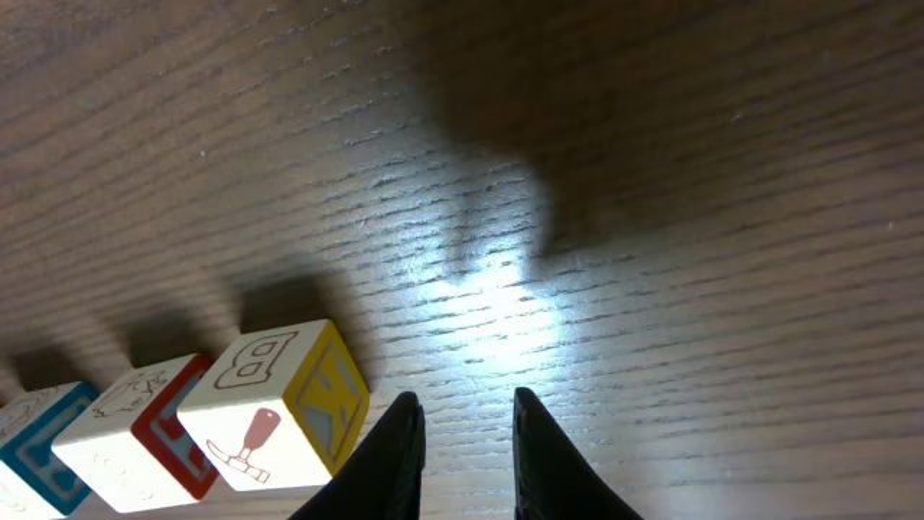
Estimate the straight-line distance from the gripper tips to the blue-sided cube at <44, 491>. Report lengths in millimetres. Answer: 132 mm away.
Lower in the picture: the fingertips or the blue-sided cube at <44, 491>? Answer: The blue-sided cube at <44, 491> is lower in the picture.
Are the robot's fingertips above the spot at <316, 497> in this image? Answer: Yes.
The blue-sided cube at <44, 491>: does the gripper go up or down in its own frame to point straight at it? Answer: The gripper should go down.
